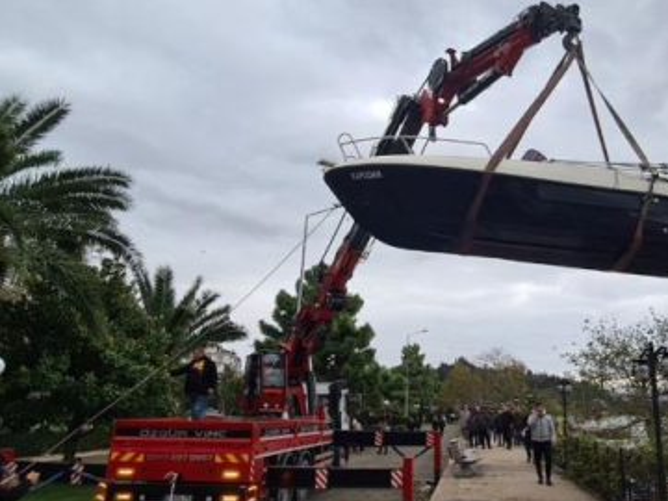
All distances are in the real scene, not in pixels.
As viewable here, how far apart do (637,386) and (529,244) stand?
7154mm

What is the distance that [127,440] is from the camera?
392 inches

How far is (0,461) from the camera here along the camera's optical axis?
8.99m

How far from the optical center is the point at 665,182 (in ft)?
21.7

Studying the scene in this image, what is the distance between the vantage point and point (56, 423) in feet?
48.5

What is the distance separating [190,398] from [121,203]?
4070mm

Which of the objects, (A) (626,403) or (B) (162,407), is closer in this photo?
(A) (626,403)

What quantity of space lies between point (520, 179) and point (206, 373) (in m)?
8.46

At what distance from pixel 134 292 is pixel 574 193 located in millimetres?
14776

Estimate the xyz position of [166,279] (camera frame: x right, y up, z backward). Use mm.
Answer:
(-5707, -1046, -23753)

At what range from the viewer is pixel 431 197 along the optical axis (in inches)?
271

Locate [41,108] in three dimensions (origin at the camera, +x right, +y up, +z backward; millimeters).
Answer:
(-5084, 2522, -12393)

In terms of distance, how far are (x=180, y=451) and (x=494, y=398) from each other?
180 ft

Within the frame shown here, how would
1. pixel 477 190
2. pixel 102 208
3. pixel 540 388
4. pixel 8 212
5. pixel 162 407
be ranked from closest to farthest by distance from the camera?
1. pixel 477 190
2. pixel 8 212
3. pixel 102 208
4. pixel 162 407
5. pixel 540 388

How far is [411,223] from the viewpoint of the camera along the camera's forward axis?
282 inches

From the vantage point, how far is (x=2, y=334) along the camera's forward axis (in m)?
14.6

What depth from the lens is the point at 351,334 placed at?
36898mm

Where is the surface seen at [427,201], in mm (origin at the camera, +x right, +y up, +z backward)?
(1060, 530, -6916)

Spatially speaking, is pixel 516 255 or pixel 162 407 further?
pixel 162 407

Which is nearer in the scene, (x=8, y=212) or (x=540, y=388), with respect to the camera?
(x=8, y=212)

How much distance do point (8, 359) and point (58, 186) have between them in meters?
4.49

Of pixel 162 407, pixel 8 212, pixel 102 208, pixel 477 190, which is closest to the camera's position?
pixel 477 190

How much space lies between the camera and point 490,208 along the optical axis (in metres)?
6.69
